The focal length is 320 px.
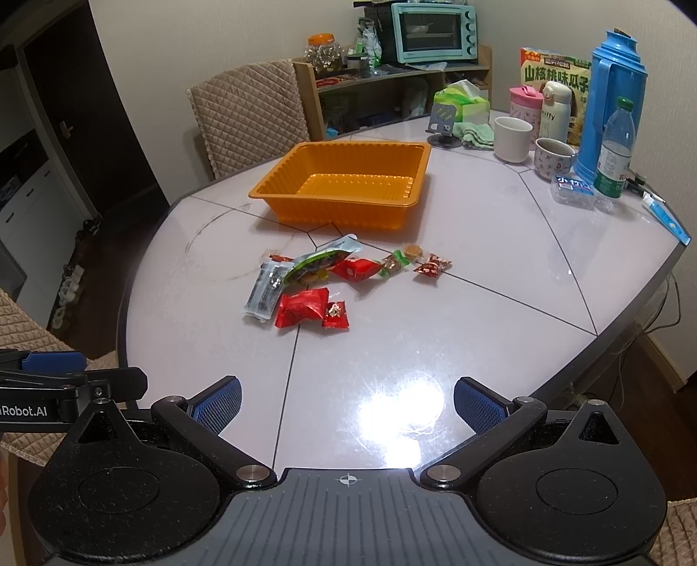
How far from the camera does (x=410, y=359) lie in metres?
0.351

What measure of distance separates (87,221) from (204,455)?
3396 millimetres

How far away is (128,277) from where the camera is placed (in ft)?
1.755

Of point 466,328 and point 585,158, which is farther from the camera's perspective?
point 585,158

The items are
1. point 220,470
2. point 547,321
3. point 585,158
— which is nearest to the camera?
point 220,470

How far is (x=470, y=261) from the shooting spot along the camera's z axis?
0.432 metres

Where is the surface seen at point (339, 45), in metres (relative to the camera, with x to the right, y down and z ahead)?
(-0.039, -1.116, 1.098)

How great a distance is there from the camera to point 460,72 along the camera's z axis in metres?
1.224

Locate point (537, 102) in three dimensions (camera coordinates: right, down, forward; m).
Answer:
(0.424, -0.445, 0.537)

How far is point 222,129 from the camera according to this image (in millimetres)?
1104

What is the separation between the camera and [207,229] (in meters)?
0.582

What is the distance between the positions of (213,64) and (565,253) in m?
1.487

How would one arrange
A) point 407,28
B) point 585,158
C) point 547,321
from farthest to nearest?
point 407,28, point 585,158, point 547,321

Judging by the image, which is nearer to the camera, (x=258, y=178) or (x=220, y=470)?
(x=220, y=470)

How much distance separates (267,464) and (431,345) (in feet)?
0.724

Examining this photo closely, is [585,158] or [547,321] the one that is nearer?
[547,321]

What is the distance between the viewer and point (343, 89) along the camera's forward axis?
1385 mm

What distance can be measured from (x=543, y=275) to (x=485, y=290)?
98 mm

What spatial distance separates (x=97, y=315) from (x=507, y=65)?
260.1 cm

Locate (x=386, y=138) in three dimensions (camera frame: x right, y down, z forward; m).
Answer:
(0.094, -0.405, 0.735)

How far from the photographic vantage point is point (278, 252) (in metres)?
0.499

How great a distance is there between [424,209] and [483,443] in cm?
50.2

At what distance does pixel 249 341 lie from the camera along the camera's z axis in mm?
399
